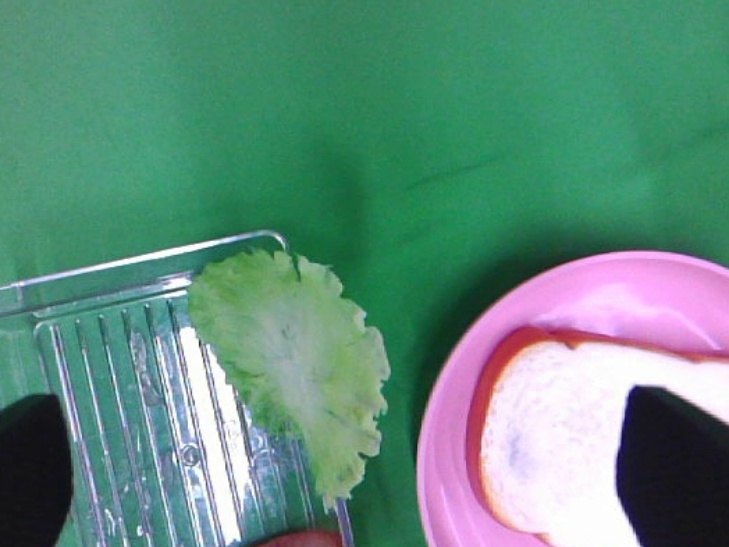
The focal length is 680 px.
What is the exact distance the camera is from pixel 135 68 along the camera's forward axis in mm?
328

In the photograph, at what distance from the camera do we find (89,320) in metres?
0.325

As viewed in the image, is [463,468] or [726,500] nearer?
[726,500]

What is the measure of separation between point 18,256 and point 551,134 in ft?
0.878

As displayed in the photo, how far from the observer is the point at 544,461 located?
32.6 cm

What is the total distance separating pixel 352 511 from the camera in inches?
13.43

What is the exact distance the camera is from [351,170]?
0.340m

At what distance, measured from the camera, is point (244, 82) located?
0.335 metres

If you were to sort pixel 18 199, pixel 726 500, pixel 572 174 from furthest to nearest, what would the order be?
pixel 572 174 → pixel 18 199 → pixel 726 500

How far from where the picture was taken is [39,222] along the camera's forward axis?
1.061 feet

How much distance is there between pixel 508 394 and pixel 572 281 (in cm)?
6.2

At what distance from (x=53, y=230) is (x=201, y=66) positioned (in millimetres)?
106

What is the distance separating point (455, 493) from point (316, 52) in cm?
22.7

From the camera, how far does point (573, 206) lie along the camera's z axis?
353mm

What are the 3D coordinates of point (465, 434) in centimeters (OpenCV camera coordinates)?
(5.0, 7.9, 34.3)

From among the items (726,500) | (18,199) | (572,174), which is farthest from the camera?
(572,174)

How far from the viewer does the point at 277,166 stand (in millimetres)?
336

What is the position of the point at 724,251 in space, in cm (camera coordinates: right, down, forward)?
(18.5, -1.2, 36.2)

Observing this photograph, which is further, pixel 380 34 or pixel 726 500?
pixel 380 34

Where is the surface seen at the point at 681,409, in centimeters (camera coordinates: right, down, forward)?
(4.9, 2.1, 10.9)

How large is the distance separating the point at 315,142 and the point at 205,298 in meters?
0.097

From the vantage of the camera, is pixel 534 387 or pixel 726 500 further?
pixel 534 387

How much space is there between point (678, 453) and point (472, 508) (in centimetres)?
25.1
